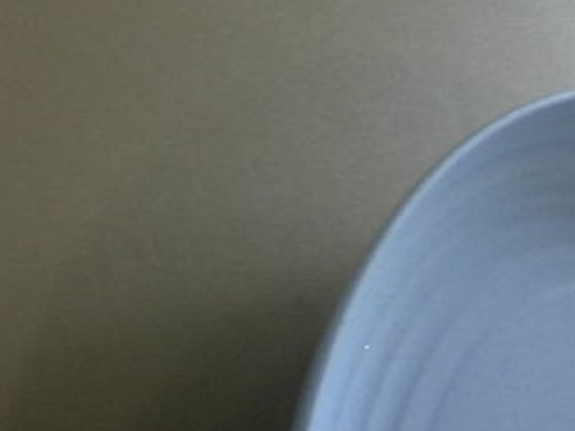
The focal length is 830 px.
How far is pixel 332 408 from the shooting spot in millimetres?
184

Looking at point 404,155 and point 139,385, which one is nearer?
point 139,385

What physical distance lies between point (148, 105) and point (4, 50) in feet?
0.120

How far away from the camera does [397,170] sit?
23.2cm

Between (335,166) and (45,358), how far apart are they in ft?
0.295

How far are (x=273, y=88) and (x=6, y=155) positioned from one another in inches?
2.85

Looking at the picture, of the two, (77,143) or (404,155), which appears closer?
(77,143)

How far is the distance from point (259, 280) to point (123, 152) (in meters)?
0.046

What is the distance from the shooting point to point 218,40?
0.213 meters

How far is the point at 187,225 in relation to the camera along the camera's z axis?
199mm

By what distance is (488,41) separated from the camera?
25.6cm

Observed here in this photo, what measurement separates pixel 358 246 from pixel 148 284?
5.9cm

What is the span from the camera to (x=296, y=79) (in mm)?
222

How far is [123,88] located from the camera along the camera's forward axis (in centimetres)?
19.8

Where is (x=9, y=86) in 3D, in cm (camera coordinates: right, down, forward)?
(-6.4, -3.0, 18.5)

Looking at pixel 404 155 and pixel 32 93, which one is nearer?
pixel 32 93

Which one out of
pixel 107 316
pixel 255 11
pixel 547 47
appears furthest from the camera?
pixel 547 47

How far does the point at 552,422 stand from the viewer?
21.7 cm

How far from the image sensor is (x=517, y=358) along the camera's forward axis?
215 millimetres

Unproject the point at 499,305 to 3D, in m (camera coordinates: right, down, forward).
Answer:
(0.052, 0.022, 0.212)

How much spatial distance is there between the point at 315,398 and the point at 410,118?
9.1 cm

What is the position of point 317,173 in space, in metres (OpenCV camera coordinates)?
(0.008, -0.011, 0.219)

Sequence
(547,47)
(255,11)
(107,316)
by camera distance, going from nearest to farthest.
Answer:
(107,316), (255,11), (547,47)
